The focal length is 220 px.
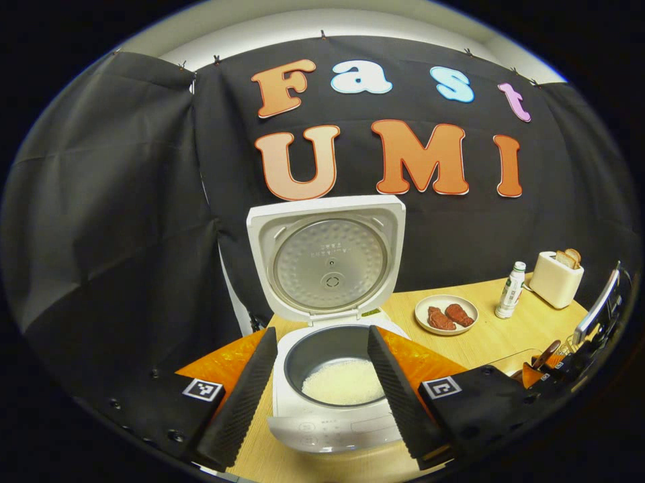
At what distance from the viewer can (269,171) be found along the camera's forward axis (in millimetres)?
820

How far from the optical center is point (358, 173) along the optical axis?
2.421 feet

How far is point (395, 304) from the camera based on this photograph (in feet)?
2.292

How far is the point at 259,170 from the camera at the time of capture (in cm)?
83.8

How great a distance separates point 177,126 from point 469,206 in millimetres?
1239

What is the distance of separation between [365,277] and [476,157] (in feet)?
2.278

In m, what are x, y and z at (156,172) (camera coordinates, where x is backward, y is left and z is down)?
(-0.559, 0.593, -0.286)

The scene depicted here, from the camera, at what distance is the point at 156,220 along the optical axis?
574 millimetres

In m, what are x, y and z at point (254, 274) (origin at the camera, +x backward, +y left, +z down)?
(-1.020, 0.336, 0.184)

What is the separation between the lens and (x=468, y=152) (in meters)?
0.600

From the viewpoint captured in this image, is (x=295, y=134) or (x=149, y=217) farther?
(x=295, y=134)

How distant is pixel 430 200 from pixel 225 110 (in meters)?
0.992

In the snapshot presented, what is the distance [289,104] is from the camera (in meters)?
0.697

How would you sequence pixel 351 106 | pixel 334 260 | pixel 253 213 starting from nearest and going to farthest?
pixel 253 213, pixel 334 260, pixel 351 106

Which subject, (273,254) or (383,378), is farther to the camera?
(273,254)

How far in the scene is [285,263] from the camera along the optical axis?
1.145ft

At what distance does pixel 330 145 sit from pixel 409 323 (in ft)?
2.429
